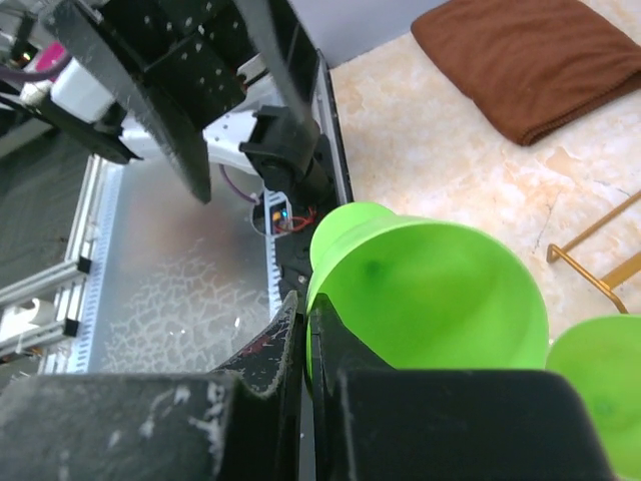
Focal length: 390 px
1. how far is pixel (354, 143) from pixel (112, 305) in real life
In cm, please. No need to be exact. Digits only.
47
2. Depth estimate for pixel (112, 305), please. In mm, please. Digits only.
647
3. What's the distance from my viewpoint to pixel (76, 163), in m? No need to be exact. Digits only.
2.57
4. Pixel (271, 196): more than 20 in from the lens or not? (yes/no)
yes
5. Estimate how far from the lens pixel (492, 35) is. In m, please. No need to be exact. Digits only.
0.53
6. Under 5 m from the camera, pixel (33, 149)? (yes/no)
yes
